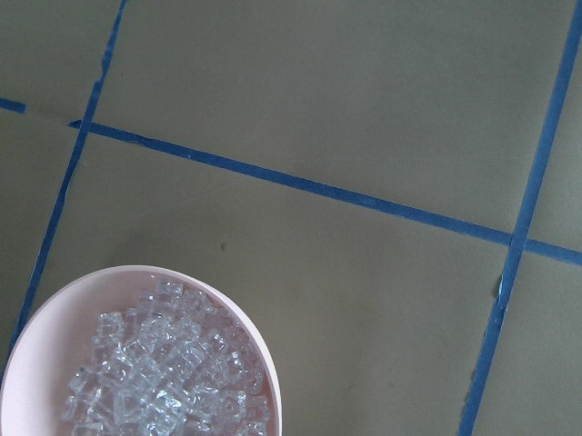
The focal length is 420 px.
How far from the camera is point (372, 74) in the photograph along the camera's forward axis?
14.47 inches

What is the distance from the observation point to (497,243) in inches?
13.35

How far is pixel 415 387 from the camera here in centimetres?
34.1

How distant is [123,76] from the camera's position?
1.342 ft

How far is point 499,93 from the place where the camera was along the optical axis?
13.71 inches

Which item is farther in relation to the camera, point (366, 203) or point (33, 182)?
point (33, 182)

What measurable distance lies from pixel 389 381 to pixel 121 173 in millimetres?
305

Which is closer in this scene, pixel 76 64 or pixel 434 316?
pixel 434 316

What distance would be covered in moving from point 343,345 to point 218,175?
18.5cm

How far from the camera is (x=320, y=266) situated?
1.187 feet

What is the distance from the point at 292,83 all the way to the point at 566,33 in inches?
9.04

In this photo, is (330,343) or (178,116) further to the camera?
(178,116)

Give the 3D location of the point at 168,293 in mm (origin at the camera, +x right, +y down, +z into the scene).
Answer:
(-99, 62, 336)

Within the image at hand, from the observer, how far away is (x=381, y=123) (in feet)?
1.190

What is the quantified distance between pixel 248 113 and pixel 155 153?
0.097 metres

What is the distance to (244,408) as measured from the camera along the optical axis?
321mm

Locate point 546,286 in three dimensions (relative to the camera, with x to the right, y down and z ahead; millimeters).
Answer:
(201, 55, 330)

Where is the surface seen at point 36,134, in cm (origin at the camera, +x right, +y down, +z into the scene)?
(-25.6, -8.2, 42.0)

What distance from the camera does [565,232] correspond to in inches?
13.06

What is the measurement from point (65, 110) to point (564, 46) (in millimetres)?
456

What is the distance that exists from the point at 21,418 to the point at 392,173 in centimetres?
34.5
